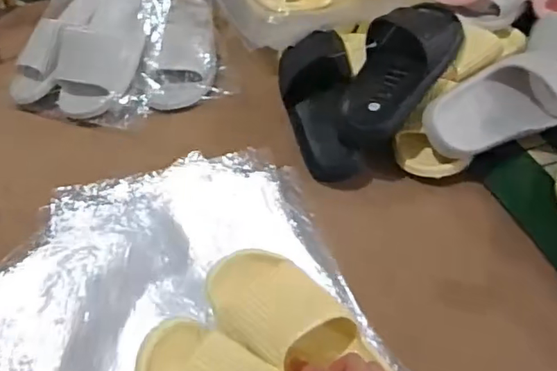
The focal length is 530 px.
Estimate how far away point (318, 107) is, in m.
0.738
